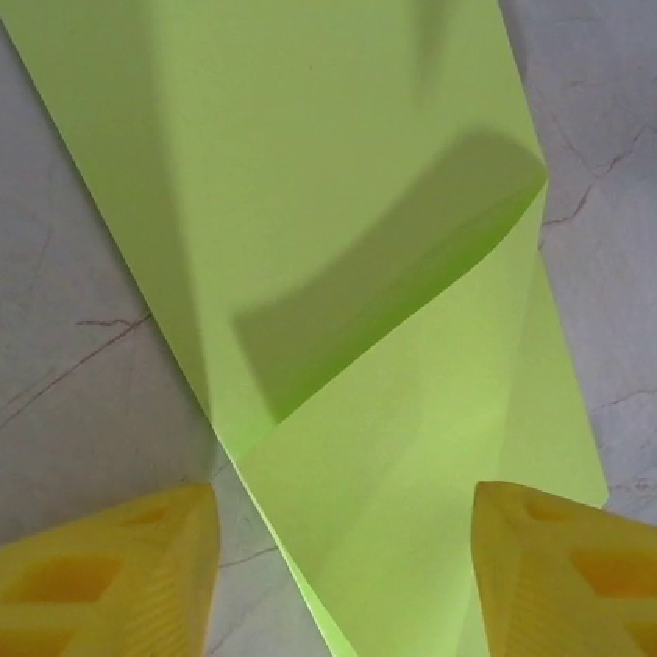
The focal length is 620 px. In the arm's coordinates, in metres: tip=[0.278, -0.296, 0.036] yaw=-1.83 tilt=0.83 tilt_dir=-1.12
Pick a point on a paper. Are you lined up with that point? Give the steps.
Paper: at (317, 95)
Spot straight below the gripper: (284, 494)
Offset right in the picture: about 0.006 m
Offset up in the picture: about 0.070 m
Picture right, in the arm's axes = (cos(yaw), sin(yaw)) = (cos(-1.83), sin(-1.83)) = (-0.256, -0.967)
Picture up, in the arm's axes = (-sin(yaw), cos(yaw)) = (0.967, -0.256)
Move = offset right * picture right + offset up * picture up = 0.006 * (-0.256, -0.967) + 0.070 * (0.967, -0.256) = (0.066, -0.024) m
New position = tip + move = (0.278, -0.296) + (0.066, -0.024) = (0.344, -0.320) m
Length of the move = sqrt(0.066^2 + (-0.024)^2) = 0.070 m
Lined up (within 0.02 m)? 0.070 >= 0.02, so no
